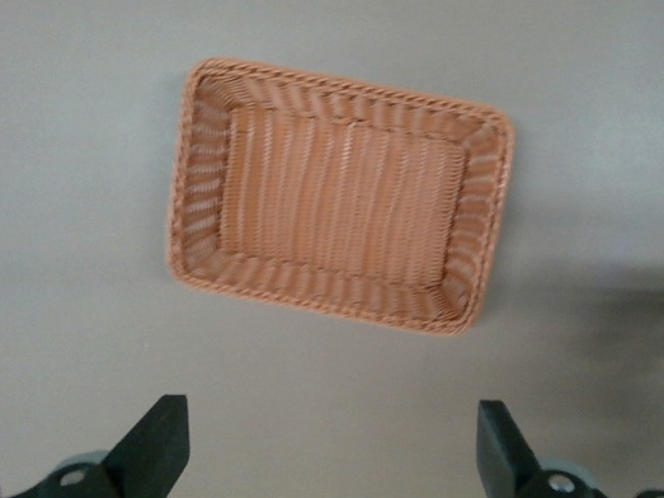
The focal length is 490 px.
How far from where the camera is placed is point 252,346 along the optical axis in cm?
61.8

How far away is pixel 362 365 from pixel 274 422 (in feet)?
0.44

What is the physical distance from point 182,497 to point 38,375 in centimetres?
24.2

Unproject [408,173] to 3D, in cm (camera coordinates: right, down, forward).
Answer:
(8.8, -8.7, 56.0)

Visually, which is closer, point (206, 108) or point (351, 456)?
point (206, 108)

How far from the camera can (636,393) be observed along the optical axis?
581 mm

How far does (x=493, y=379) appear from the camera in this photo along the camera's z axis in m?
0.59

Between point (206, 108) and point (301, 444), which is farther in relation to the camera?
point (301, 444)

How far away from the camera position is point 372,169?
0.56m

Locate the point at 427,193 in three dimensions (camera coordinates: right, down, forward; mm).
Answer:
(110, -64, 562)

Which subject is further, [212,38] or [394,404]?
[394,404]

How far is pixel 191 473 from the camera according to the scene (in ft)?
2.14

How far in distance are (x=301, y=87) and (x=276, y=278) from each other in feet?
0.69

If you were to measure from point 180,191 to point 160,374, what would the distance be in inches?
9.76

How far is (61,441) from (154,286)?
248 mm

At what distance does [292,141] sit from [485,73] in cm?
23.2

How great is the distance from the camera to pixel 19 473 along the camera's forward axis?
676 mm

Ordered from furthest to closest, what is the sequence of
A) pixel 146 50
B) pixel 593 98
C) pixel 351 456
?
pixel 351 456 → pixel 146 50 → pixel 593 98

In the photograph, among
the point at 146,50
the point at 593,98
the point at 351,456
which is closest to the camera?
the point at 593,98

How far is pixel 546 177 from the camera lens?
0.55 meters

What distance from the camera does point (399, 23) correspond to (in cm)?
54.0

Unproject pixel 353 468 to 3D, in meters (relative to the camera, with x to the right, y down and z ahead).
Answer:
(0.028, 0.280, 0.631)

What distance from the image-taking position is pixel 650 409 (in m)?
0.58
